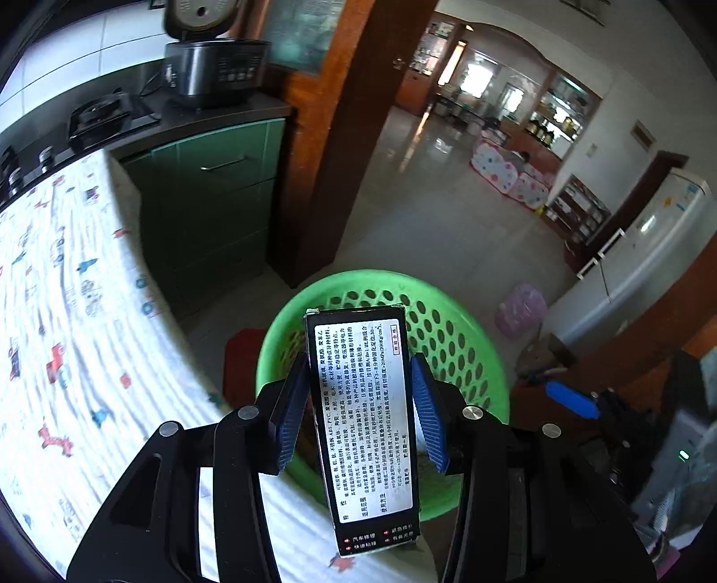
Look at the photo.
How far does the surface at 434,258 lie from the point of view of this shot?
A. 1.64m
B. 2.60m
A

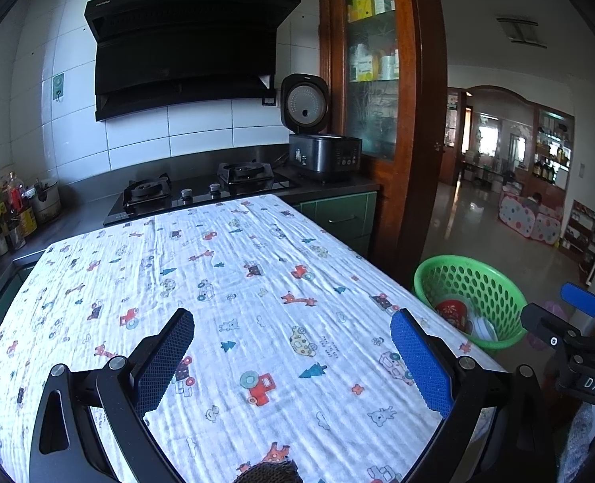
How far does the gas hob seen at 199,188 lie from the point of view of this shot?
A. 0.91m
B. 0.43m
A

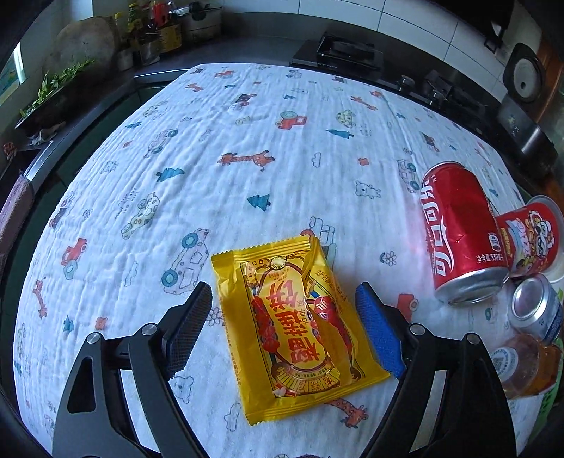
How far does the surface at 181,333 lie from the point of view of this shot?
A. 0.54m
B. 0.07m
C. 0.14m
D. 0.28m
B

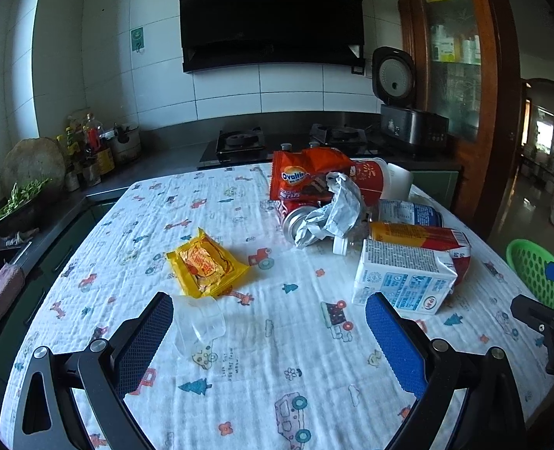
How far does the rice cooker seen at 403,101 lie from the point of view of this shot?
A. 0.95m
B. 1.88m
A

